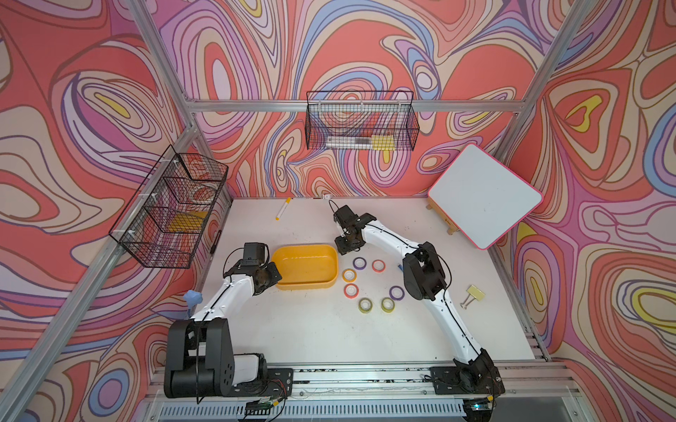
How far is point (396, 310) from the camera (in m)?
0.886
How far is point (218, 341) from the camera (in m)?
0.459
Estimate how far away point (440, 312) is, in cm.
65.1
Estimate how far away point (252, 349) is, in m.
0.863
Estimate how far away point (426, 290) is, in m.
0.641
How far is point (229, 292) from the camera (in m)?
0.545
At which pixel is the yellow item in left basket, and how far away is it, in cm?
(188, 221), 72.5 cm
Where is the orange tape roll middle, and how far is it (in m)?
(349, 275), 0.972 m
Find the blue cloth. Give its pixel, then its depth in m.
(193, 298), 0.670 m
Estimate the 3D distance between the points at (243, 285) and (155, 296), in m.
0.407
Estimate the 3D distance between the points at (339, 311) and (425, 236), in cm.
48.7
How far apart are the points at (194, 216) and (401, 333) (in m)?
0.726
